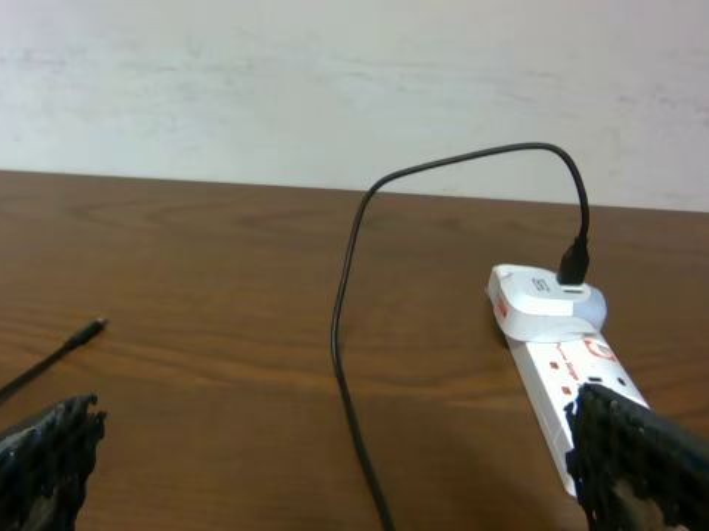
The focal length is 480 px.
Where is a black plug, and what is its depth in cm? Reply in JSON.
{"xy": [572, 270], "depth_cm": 34.7}
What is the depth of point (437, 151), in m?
0.577
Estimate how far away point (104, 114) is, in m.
0.587
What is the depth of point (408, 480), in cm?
26.7
